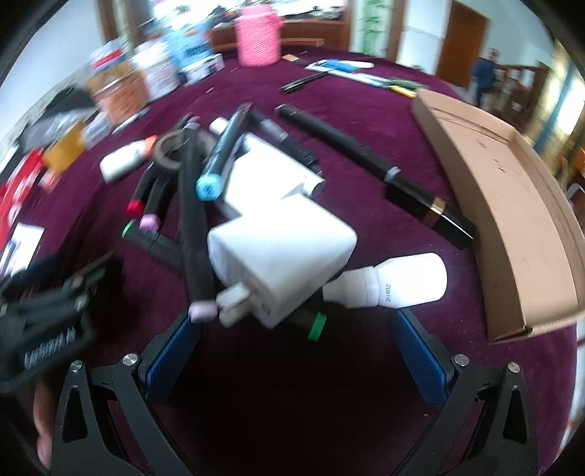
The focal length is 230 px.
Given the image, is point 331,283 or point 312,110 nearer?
point 331,283

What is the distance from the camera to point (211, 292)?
8.5 centimetres

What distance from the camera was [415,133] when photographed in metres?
0.174

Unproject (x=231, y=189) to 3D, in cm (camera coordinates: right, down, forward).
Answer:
(-3.2, -3.0, 11.1)

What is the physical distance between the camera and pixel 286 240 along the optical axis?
0.084 metres

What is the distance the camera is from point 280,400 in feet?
0.261

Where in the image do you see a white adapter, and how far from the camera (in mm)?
(282, 249), 81 mm

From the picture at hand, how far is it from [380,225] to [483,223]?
0.256 feet

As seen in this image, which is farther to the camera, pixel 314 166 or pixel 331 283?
pixel 314 166

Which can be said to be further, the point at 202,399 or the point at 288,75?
the point at 288,75

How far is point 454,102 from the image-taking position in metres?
0.201

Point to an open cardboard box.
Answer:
(512, 205)

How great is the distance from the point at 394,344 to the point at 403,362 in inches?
0.40

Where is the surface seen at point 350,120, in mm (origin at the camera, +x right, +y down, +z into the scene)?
(52, -117, 179)

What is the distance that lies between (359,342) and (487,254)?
99 millimetres

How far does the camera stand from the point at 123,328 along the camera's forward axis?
9.2cm

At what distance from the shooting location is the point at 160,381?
6.1 centimetres

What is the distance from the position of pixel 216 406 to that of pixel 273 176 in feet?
0.380

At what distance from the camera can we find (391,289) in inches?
3.66
